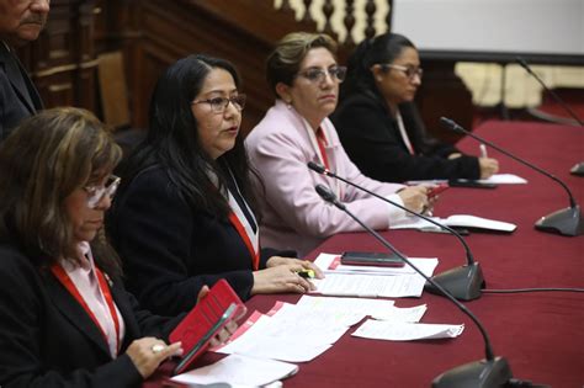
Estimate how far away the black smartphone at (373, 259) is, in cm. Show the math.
Opposite edges: (340, 257), (402, 260)
Real span across the view ≈ 19.1 cm
Span in pixels = sqrt((402 - 340)^2 + (260 - 257)^2) = 62 px
Focal length ≈ 1080 px
Depth = focal length * real span / span in pixels = 1080 * 19.1 / 62 = 332.7 cm
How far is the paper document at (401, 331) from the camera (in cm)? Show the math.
Opposite edges: (356, 329), (460, 334)
Real span across the view ≈ 25.7 cm
Span in pixels = sqrt((460 - 356)^2 + (334 - 329)^2) = 104 px
Depth = focal length * real span / span in pixels = 1080 * 25.7 / 104 = 266.9 cm
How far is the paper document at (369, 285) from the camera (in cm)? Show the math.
Opposite edges: (314, 284), (423, 286)
Real span across the view ≈ 31.3 cm
Span in pixels = sqrt((423 - 314)^2 + (286 - 284)^2) = 109 px
Depth = focal length * real span / span in pixels = 1080 * 31.3 / 109 = 310.1 cm
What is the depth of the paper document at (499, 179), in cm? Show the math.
Opposite edges: (477, 181), (527, 181)
Real span across the view ≈ 22.2 cm
Span in pixels = 527 - 477 = 50 px
Depth = focal length * real span / span in pixels = 1080 * 22.2 / 50 = 479.5 cm
